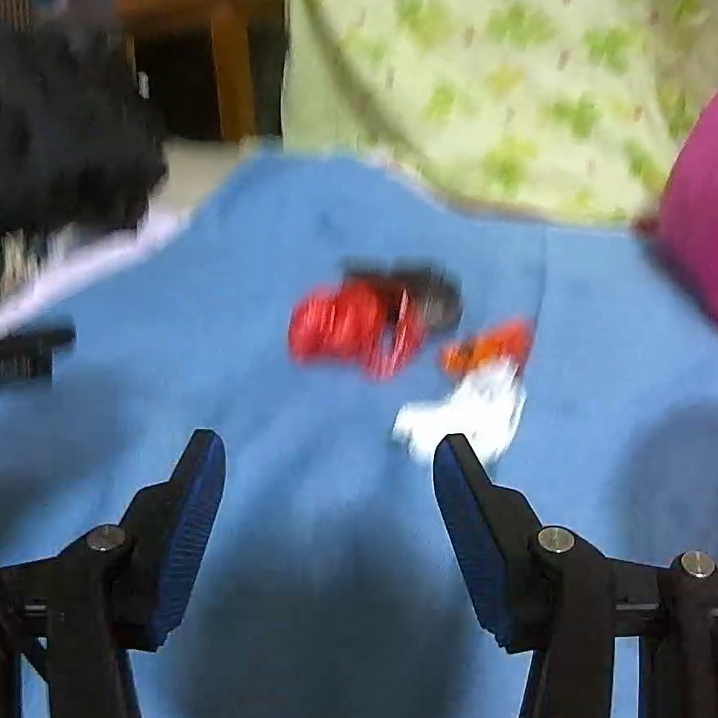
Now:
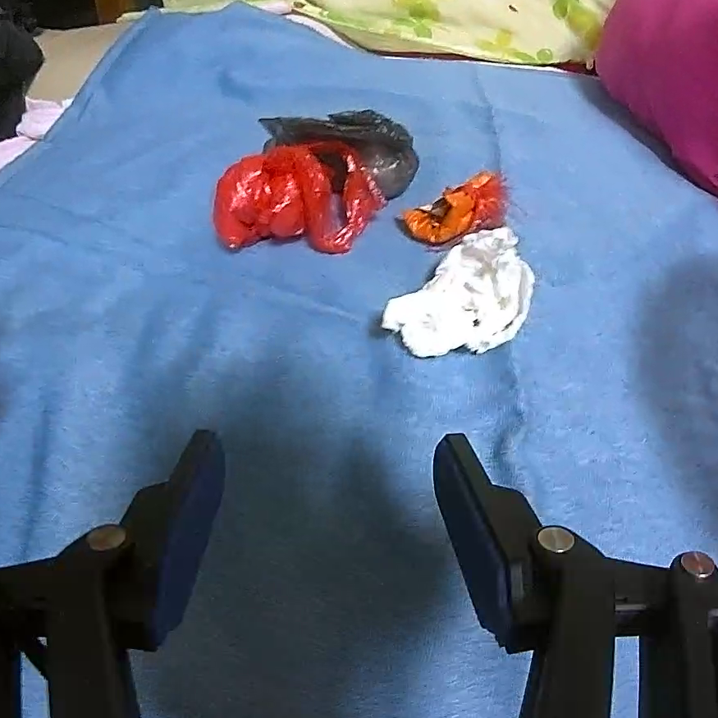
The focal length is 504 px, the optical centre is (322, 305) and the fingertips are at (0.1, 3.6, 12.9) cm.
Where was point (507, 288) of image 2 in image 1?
[504, 409]
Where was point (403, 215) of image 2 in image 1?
[443, 348]
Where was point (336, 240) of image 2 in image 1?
[382, 365]
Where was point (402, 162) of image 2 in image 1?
[448, 303]
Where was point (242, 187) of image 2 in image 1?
[312, 313]
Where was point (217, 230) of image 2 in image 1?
[288, 345]
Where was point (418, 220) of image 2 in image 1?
[453, 353]
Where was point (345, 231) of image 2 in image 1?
[390, 358]
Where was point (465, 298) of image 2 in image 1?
[466, 414]
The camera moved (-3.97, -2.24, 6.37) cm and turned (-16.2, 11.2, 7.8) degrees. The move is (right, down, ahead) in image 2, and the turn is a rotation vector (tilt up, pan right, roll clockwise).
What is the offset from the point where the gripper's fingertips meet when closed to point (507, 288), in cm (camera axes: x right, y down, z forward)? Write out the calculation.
In image 1: (504, 409)
Lens distortion: small
With the camera's turn undone = (504, 409) rotated by (16.2, -11.2, -7.8) degrees = (399, 246)
Disparity in x = 399 − 507 = -108 px
Pixels from centre = 399 − 322 = 77 px
Depth = (focal length × move right − pixels from centre × move ahead) / disparity = (504 × (-3.97) − 77 × 6.37) / (-108) = (-2000.88 − 490.49) / (-108) = -2491.37 / (-108) = 23.1 cm
Right of the camera ≈ 8.9 cm
Down from the camera ≈ -0.8 cm
From the fingertips = (right, down, depth) − fingertips = (8.9, -0.8, 23.1) − (0.1, 3.6, 12.9) = (8.8, -4.4, 10.2) cm
Between the fingers? no
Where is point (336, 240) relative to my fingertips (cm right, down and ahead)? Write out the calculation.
In image 1: (382, 365)
Lens distortion: small
With the camera's turn undone = (382, 365) rotated by (16.2, -11.2, -7.8) degrees = (281, 220)
Disparity in x = 281 − 336 = -55 px
Pixels from centre = 281 − 322 = -41 px
Depth = (focal length × move right − pixels from centre × move ahead) / disparity = (504 × (-3.97) − (-41) × 6.37) / (-55) = (-2000.88 − (-261.17)) / (-55) = -1739.71 / (-55) = 31.6 cm
Right of the camera = (x − centre x) × depth / focal length = (336 − 322) × 31.6 / 504 = 0.9 cm
Down from the camera = (y − centre y) × depth / focal length = (240 − 305) × 31.6 / 504 = -4.1 cm
From the fingertips = (right, down, depth) − fingertips = (0.9, -4.1, 31.6) − (0.1, 3.6, 12.9) = (0.8, -7.7, 18.7) cm
Between the fingers? no
